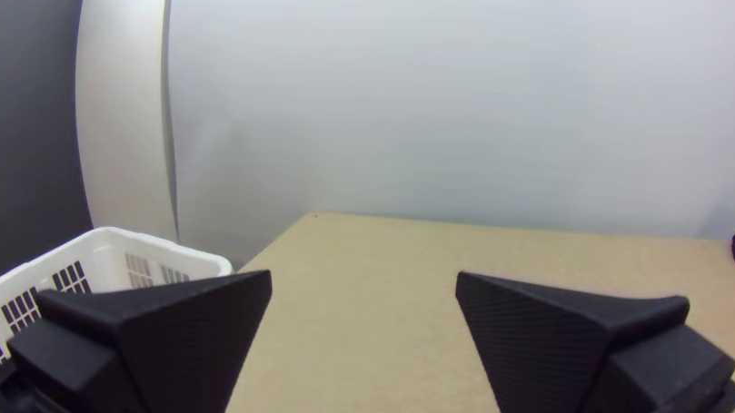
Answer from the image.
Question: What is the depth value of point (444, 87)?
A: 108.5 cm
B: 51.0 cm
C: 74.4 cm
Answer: B

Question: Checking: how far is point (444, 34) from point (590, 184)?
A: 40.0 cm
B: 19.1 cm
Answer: A

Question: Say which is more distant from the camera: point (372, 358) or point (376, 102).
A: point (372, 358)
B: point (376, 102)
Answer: B

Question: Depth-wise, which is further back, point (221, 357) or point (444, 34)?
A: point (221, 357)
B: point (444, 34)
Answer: B

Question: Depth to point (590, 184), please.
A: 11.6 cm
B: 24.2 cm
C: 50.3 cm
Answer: C

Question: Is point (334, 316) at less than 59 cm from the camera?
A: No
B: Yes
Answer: B

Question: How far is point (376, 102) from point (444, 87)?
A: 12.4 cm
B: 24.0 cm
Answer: A

